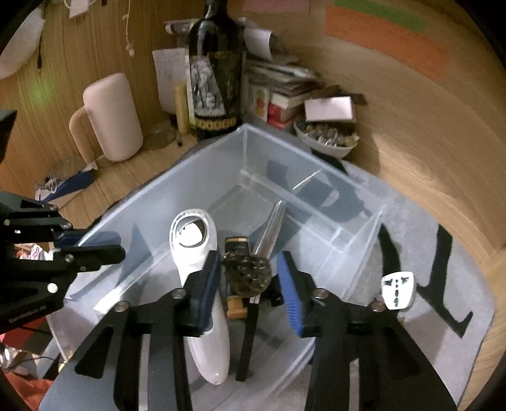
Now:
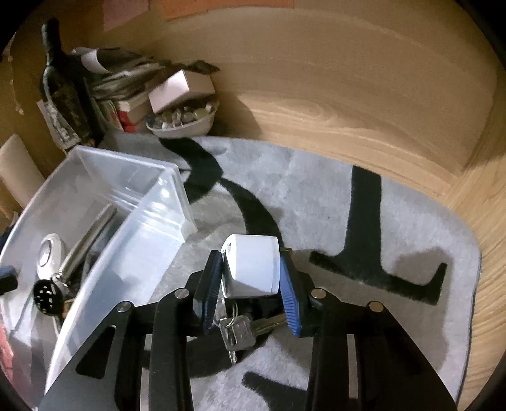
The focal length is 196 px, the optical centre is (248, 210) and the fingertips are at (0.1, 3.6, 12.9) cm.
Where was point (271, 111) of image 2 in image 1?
[394, 158]
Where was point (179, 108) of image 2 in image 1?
[332, 127]
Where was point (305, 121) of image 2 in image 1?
[415, 176]
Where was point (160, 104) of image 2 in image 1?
[318, 116]
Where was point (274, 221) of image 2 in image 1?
[397, 253]
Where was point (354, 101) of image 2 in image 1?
[453, 173]
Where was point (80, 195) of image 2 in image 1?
[227, 174]
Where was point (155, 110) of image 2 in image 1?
[308, 118]
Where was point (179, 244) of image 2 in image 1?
[340, 256]
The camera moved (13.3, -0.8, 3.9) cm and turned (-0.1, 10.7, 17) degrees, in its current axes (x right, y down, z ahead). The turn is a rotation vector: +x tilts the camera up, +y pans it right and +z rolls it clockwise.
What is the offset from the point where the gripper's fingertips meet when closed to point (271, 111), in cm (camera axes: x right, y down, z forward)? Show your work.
Match in image 1: (394, 158)
Lens distortion: too large to triangulate
Depth ~ 26.7 cm
Right of the camera ~ 3.4 cm
Down from the camera ~ -14.9 cm
From the fingertips = (right, down, depth) - fingertips = (3.4, -14.9, 26.7) - (0.1, 3.6, 12.9) = (3.3, -18.5, 13.8) cm
Between the fingers? no
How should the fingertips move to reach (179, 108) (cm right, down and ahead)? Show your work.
Match in image 1: (332, 127)
Lens distortion: too large to triangulate
Depth ~ 23.6 cm
Right of the camera ~ -9.7 cm
Down from the camera ~ -14.3 cm
From the fingertips = (right, down, depth) - fingertips = (-9.7, -14.3, 23.6) - (0.1, 3.6, 12.9) = (-9.8, -17.9, 10.7) cm
Between the fingers? no
